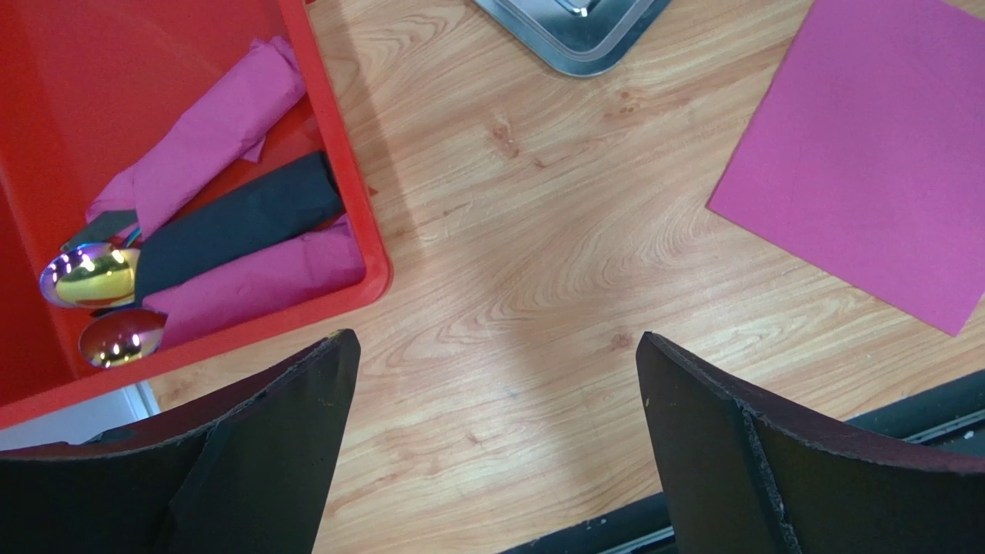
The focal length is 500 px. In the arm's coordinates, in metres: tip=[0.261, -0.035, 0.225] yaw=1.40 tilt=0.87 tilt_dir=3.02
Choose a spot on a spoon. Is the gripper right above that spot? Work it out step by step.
Spoon: at (121, 337)
Where the gripper would land: (515, 306)
Offset right in the picture: about -0.275 m
Offset up in the picture: about -0.025 m
Picture right, in the arm's axes = (cos(yaw), sin(yaw)) = (cos(1.40), sin(1.40)) = (0.170, 0.985)
Picture up, in the arm's axes = (-sin(yaw), cos(yaw)) = (-0.985, 0.170)
Move = offset right * picture right + offset up * picture up = -0.275 * (0.170, 0.985) + (-0.025) * (-0.985, 0.170) = (-0.022, -0.275) m
New position = tip + move = (0.261, -0.035) + (-0.022, -0.275) = (0.239, -0.310) m
Distance to move = sqrt((-0.022)^2 + (-0.275)^2) = 0.276 m
Lined up (within 0.02 m)? 0.276 >= 0.02, so no
